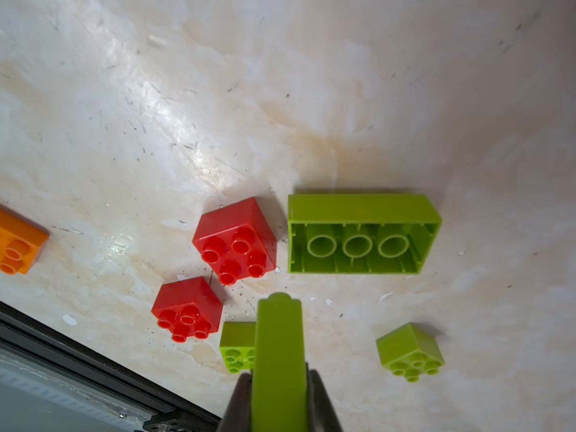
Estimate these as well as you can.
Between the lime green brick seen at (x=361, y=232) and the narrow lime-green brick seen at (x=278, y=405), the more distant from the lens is the lime green brick.
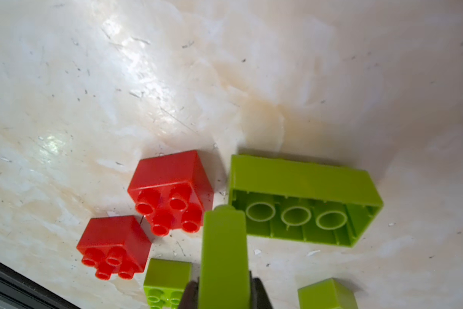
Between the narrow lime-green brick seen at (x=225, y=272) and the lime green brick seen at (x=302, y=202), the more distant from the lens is the lime green brick.
